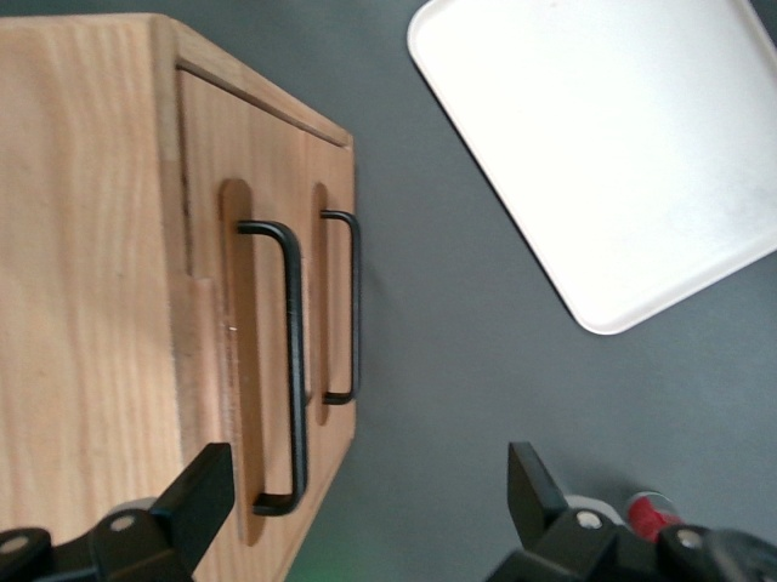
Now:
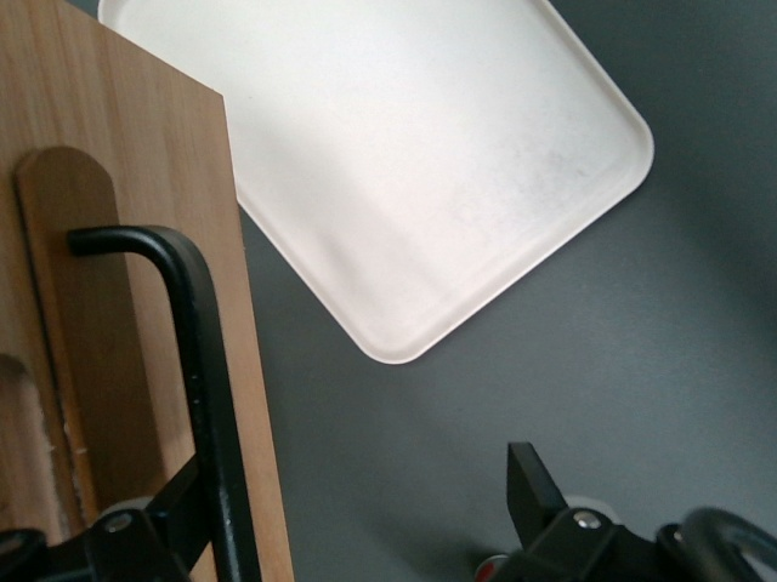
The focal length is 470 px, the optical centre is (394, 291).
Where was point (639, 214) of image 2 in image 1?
out of view
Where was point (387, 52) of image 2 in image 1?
[642, 93]
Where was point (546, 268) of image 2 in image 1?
[735, 274]
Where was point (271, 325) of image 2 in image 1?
[501, 293]
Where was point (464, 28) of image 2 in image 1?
[709, 82]
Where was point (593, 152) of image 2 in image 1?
out of view
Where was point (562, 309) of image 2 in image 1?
[741, 307]
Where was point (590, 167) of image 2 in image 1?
out of view
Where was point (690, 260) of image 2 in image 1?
out of view
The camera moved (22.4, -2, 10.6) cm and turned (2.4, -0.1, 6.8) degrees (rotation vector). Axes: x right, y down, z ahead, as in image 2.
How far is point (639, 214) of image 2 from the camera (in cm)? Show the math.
Match in image 1: out of view, so can't triangulate
Depth by eye ≈ 34.6 cm
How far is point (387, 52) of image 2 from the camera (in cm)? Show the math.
Match in image 1: (642, 93)
Lens distortion: small
Without the rotation = (642, 93) rotated by (-2.4, 0.1, -6.8) degrees = (615, 88)
Disparity in x = 615 - 387 = 228 px
Pixels from centre = 615 - 394 = 221 px
Depth = (focal length * move right - pixels from centre * move ahead) / disparity = (470 * 22.4 - 221 * 10.6) / 228 = (10528 - 2342.6) / 228 = 8185.4 / 228 = 35.9 cm
